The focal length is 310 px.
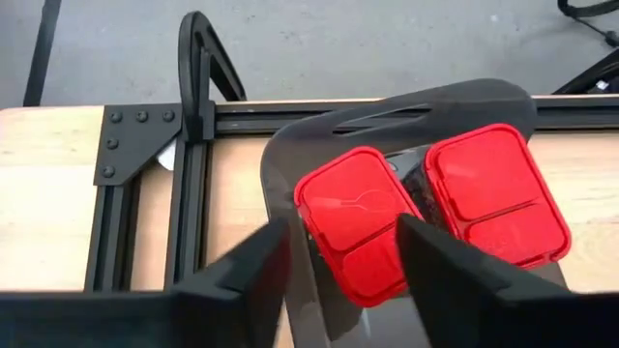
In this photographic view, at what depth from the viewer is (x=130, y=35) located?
1.251 meters

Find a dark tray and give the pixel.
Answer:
[291,164]

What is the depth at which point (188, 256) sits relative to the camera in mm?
207

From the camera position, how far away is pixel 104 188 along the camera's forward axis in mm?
219

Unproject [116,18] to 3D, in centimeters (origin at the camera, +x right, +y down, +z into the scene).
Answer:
(-80.2, -65.1, 127.2)

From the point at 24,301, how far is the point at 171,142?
0.204m

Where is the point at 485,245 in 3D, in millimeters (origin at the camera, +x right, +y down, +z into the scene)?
(74, 29, 133)

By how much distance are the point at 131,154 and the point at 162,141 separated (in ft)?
0.079

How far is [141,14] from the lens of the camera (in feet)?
4.158

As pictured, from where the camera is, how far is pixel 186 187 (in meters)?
0.220

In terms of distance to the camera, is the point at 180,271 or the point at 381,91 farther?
the point at 381,91

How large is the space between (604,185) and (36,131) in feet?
1.424

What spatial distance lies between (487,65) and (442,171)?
1203mm

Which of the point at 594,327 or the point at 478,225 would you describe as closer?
the point at 594,327

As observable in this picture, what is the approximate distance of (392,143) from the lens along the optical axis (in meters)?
0.178

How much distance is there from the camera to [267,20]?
1.207 meters

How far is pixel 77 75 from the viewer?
4.040ft
